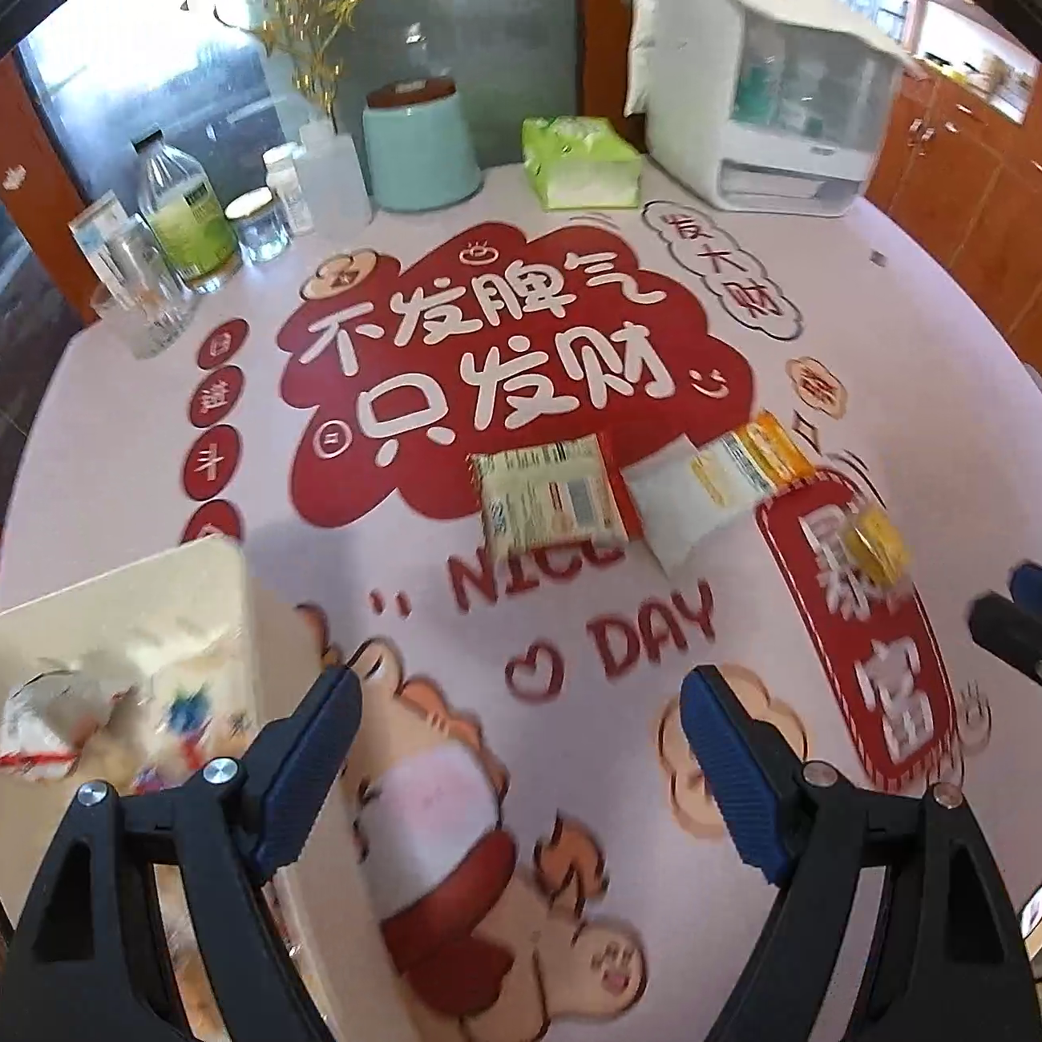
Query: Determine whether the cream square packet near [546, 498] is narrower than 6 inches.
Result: yep
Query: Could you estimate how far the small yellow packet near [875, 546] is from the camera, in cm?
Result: 23.1 centimeters
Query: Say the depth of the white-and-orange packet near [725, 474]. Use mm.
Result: 253 millimeters
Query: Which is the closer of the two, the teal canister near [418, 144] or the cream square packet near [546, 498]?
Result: the cream square packet
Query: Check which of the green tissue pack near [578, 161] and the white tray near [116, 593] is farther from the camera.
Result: the green tissue pack
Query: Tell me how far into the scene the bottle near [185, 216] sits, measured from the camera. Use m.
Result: 0.305 meters
